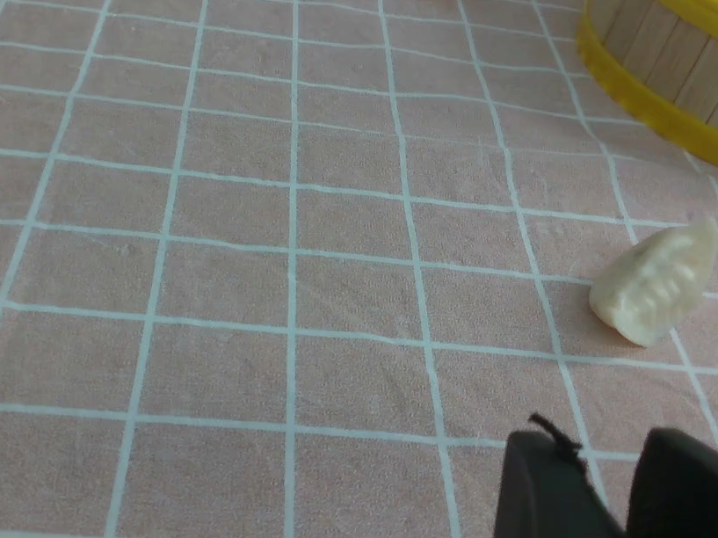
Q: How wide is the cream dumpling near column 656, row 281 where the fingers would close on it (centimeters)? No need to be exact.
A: 3 cm
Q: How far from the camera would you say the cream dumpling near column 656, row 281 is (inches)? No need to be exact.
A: 12 in
